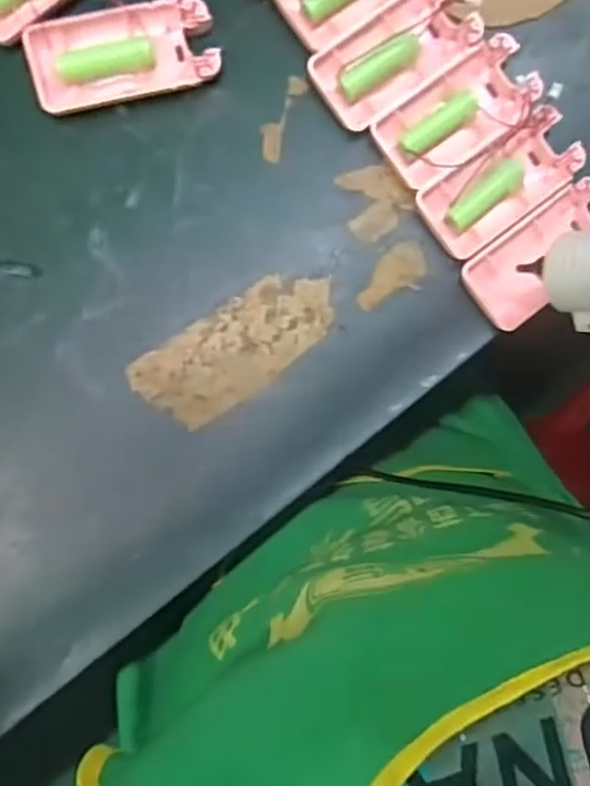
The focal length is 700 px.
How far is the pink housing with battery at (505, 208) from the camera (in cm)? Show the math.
Edge pixels: (439, 243), (579, 142)
Real span ≈ 9.8 cm
Apparent span = √((579 − 439)² + (243 − 142)²) = 173 px
Distance from the camera = focal length × real span / apparent span = 700 × 9.8 / 173 = 39.7 cm
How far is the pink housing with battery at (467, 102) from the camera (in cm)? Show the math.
Edge pixels: (398, 176), (537, 73)
Real span ≈ 9.7 cm
Apparent span = √((537 − 398)² + (176 − 73)²) = 173 px
Distance from the camera = focal length × real span / apparent span = 700 × 9.7 / 173 = 39.2 cm
